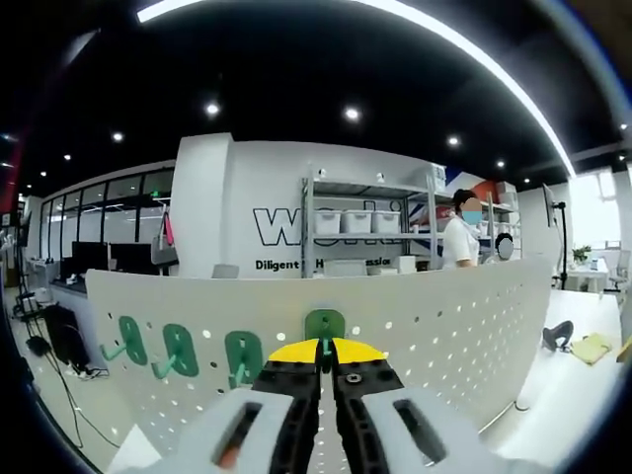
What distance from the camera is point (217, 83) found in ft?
5.674

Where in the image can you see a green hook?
(324,324)

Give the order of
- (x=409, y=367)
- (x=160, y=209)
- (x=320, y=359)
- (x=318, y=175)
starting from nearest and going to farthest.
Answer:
1. (x=320, y=359)
2. (x=409, y=367)
3. (x=318, y=175)
4. (x=160, y=209)

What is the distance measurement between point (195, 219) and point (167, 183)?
141.5 cm

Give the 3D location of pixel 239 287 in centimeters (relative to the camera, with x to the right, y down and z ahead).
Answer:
(-5.1, 2.9, 12.1)

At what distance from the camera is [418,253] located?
2.890 m

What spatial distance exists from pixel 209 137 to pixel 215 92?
619 mm

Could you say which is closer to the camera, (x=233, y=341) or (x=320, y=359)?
(x=320, y=359)

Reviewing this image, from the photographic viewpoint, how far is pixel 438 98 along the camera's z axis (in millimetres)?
1913

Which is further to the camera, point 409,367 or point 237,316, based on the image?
point 409,367

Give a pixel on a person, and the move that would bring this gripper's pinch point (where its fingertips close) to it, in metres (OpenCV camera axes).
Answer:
[455, 235], offset (1.022, -0.098, 1.226)

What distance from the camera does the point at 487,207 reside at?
2.702m

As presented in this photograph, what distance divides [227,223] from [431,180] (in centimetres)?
260.7

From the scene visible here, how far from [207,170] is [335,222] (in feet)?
5.341

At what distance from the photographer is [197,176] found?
208.9cm

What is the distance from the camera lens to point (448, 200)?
2.599 m

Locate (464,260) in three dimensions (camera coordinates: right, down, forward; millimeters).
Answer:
(1066, 137, 1287)

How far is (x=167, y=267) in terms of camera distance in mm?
1857

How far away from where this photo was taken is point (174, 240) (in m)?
2.008

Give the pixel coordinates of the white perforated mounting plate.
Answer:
(444,321)
